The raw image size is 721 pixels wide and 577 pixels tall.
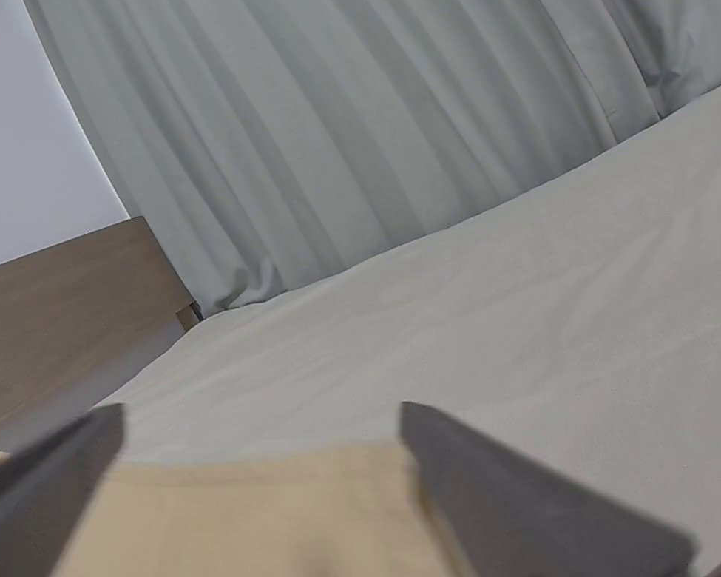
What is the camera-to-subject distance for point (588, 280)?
1.350 ft

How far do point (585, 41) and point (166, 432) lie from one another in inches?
43.10

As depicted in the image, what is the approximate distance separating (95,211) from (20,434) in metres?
0.81

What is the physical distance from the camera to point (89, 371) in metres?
0.94

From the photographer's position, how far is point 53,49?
100.8cm

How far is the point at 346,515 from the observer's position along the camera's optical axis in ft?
0.86

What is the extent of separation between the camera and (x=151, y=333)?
115.8cm

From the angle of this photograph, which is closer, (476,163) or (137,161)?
(476,163)

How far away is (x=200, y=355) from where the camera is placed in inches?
35.59

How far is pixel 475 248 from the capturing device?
0.71 metres

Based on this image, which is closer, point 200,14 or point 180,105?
point 200,14

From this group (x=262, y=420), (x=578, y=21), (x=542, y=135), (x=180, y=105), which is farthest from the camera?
(x=180, y=105)

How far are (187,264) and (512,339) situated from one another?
1.13 meters

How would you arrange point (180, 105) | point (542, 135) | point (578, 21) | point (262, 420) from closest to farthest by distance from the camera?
point (262, 420) → point (578, 21) → point (542, 135) → point (180, 105)

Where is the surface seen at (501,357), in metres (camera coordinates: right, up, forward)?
(0.138, -0.068, 0.381)

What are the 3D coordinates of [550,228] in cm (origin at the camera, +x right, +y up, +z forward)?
(30.4, 8.3, 59.9)

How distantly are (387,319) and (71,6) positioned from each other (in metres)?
1.59

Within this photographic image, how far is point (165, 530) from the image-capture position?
1.006ft

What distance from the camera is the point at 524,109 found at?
32.72 inches

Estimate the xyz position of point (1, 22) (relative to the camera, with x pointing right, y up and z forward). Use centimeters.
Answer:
(-142.1, 104.9, 85.6)

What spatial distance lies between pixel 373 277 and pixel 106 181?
3.655ft

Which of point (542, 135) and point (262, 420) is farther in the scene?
point (542, 135)

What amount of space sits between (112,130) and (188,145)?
0.34 meters
